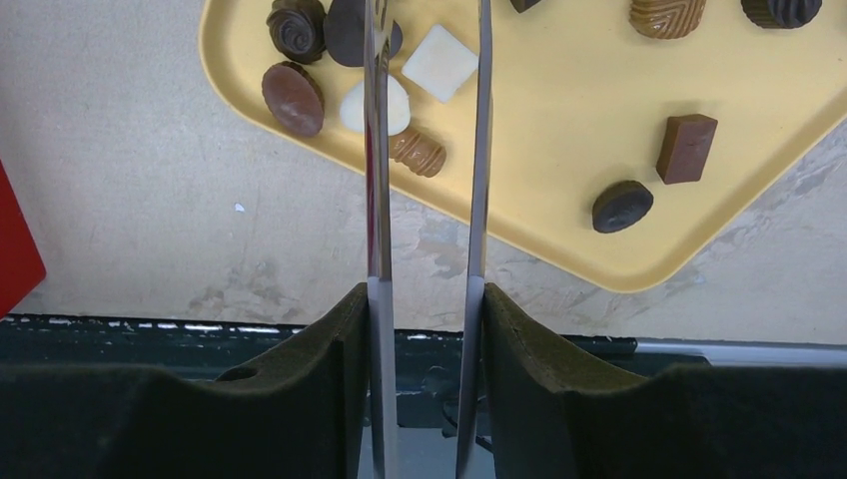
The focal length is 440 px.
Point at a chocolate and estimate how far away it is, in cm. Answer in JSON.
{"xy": [292, 94], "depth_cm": 20.2}
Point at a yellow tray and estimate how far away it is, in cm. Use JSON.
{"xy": [592, 82], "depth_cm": 22.5}
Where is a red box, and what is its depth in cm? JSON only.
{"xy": [22, 266], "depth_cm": 25.8}
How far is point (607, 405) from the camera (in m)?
0.044
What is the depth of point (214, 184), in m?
0.249
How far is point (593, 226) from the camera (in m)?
0.260
